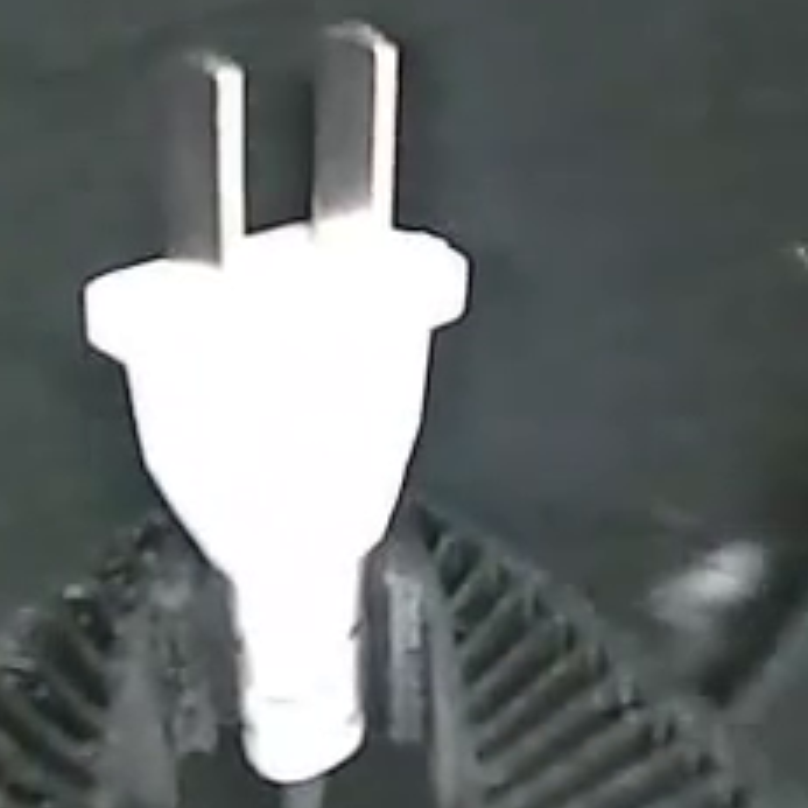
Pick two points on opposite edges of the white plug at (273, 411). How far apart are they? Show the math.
Physical size ≈ 2.1 cm
Edges: (141, 457), (432, 357)
Size in the image = √((432 - 141)² + (457 - 357)²) = 308 px
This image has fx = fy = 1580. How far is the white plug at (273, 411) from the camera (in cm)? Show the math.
Distance = focal length × physical size / size in the image = 1580 × 2.1 / 308 = 10.8 cm
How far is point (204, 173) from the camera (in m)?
0.103
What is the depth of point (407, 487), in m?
0.122
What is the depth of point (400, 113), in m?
0.113
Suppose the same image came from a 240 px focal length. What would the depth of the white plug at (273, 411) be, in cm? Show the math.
Distance = focal length × physical size / size in the image = 240 × 2.1 / 308 = 1.6 cm
